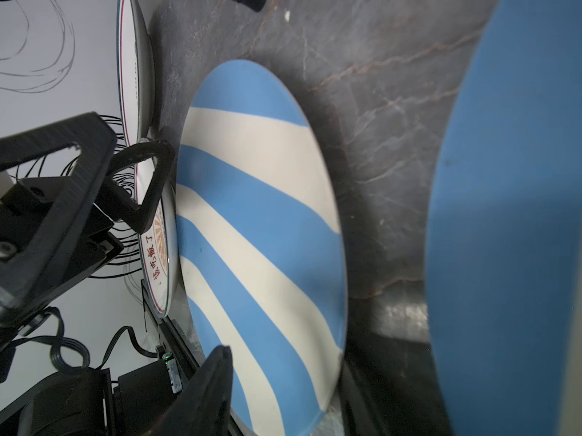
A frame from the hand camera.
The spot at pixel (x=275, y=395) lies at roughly 12.6 cm from the camera.
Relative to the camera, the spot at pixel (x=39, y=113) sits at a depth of 43.0 cm.
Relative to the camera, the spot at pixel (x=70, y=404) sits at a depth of 22.2 cm.
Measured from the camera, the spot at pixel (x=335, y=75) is 9.0 cm away.
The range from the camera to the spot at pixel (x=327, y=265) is 8.9 cm.
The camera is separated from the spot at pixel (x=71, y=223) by 10.6 cm.
